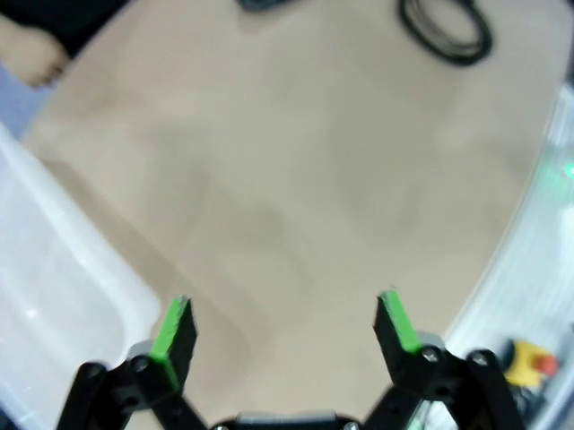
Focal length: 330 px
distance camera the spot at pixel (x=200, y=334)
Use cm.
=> 32.7cm.
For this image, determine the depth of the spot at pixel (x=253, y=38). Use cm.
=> 35.3cm.
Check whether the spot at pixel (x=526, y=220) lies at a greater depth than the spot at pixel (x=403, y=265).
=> Yes.
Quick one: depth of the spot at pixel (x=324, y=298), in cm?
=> 33.5cm.
